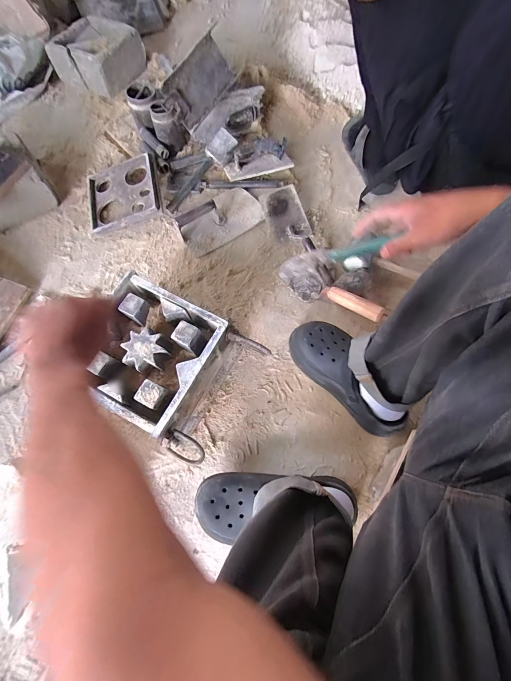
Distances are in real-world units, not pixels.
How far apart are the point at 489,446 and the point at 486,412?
0.034 m

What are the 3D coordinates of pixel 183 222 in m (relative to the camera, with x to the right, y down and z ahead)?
(-0.167, -0.271, 0.702)

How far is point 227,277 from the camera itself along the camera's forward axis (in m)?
0.728

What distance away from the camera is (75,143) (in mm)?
877

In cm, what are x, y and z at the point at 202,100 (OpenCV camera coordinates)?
(-12.8, -57.4, 73.3)

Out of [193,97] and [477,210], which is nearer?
[477,210]

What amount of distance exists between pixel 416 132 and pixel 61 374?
2.476 ft

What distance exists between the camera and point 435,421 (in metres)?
0.368

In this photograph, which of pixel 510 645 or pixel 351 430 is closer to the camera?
pixel 510 645

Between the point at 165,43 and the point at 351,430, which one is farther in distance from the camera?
the point at 165,43

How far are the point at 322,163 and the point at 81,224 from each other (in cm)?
67.8

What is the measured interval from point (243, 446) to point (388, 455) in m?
0.279

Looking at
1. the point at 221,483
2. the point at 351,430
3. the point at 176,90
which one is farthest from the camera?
the point at 176,90

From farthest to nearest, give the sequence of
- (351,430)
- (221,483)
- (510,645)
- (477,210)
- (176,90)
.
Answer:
(176,90) > (351,430) > (221,483) > (477,210) > (510,645)

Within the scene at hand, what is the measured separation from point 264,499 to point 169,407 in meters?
0.207

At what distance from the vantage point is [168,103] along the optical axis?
679 mm

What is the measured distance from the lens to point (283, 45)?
3.304 feet

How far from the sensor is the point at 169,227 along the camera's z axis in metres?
0.769

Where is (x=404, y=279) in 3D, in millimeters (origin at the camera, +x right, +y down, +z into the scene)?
(371, -151, 754)

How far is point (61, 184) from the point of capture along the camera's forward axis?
0.830m

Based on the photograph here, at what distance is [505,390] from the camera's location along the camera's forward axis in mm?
280

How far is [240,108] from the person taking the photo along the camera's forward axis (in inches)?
31.84

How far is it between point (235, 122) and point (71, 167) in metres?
0.472
